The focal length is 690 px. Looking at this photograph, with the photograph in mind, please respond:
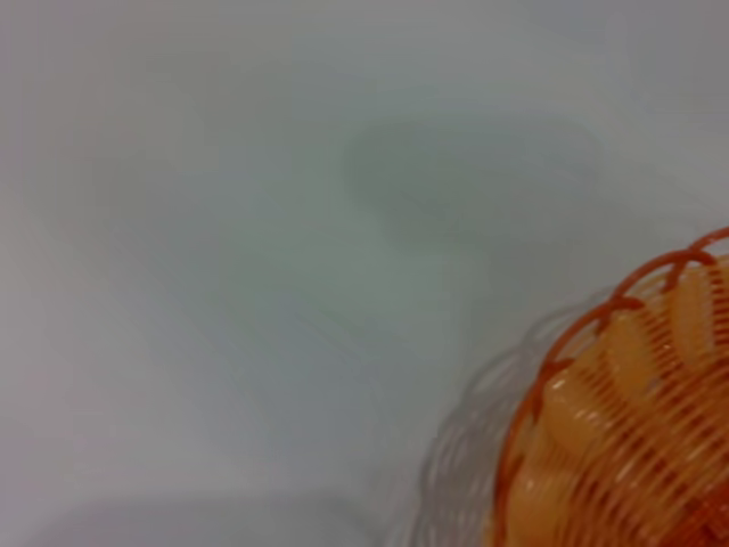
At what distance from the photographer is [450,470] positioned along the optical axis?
226mm

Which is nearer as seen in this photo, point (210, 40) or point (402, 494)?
point (402, 494)

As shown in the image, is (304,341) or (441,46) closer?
(304,341)

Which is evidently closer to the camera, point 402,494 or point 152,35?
point 402,494

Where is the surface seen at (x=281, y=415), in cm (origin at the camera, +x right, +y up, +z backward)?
(-2.5, -4.6, -23.2)

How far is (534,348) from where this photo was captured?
24.7 centimetres

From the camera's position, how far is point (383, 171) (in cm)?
28.2

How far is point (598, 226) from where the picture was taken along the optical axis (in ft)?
0.898

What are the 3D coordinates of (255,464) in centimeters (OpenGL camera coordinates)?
(-3.3, -6.1, -22.4)

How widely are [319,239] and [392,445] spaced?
83 mm

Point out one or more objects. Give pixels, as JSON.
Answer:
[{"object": "basket", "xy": [638, 433]}]

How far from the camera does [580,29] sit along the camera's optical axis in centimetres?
32.4

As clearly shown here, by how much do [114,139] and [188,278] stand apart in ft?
0.237

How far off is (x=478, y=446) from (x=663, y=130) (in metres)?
0.163

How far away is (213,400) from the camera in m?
0.233

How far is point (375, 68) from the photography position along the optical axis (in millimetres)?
307

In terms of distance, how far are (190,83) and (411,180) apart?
0.104 meters

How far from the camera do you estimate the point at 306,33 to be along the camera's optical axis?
31.6 centimetres
